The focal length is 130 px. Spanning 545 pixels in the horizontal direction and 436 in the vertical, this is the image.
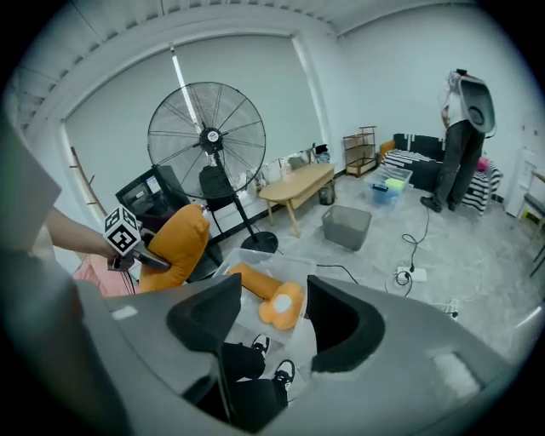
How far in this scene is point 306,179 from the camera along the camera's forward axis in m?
1.23

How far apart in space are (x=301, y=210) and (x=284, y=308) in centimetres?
113.2

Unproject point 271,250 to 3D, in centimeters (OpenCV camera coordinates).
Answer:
(-2.0, 34.7, 114.5)

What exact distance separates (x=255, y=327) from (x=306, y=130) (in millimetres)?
2256

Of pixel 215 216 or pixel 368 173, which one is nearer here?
pixel 215 216

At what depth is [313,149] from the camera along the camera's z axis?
5.580 feet

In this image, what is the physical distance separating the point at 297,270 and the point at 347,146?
2.14 meters

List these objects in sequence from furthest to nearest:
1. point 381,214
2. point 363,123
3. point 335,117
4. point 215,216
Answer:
point 363,123, point 335,117, point 215,216, point 381,214

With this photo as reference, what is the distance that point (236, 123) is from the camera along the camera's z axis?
0.69 metres

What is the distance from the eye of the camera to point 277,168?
1.64m

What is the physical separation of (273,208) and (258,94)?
1.50 metres

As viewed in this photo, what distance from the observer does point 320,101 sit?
58.68 inches

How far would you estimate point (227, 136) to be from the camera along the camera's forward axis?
72.8 centimetres

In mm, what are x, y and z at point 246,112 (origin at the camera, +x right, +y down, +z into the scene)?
(-166, -620, 669)

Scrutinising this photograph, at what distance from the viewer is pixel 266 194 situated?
1.20 m

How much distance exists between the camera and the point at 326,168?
136.0 centimetres

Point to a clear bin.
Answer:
(295, 261)

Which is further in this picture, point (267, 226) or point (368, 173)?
point (368, 173)
